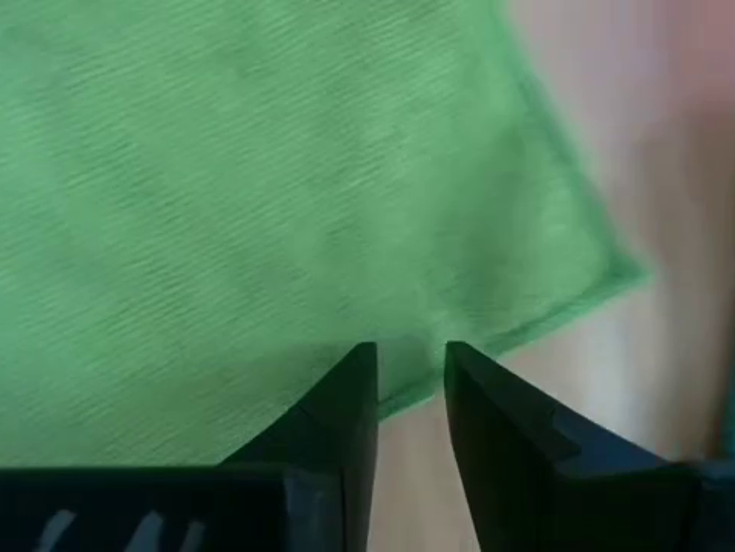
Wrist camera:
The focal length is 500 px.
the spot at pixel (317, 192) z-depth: 4.4 inches
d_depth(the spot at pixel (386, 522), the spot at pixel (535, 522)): 2.2 inches
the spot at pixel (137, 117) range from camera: 4.1 inches
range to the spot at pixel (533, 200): 5.0 inches
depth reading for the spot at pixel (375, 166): 4.6 inches
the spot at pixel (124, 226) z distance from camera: 4.1 inches
